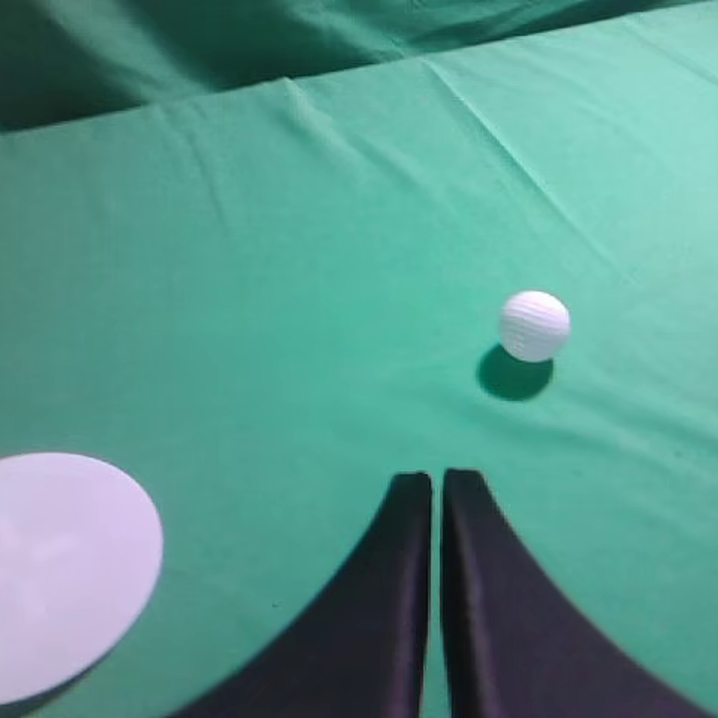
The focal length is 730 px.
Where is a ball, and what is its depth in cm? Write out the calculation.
Location: (536, 317)
Opposite edges: (534, 290), (534, 361)
Size in pixels = 361 - 290 = 71 px
Physical size ~ 3.6 cm
Depth = focal length * physical size / size in pixels = 730 * 3.6 / 71 = 37.0 cm
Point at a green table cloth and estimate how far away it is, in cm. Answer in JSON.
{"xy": [234, 295], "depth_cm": 42.3}
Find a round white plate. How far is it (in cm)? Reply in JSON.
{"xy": [54, 531], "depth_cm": 31.7}
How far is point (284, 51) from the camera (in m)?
0.58
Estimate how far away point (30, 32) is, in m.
0.50
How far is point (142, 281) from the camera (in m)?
0.43
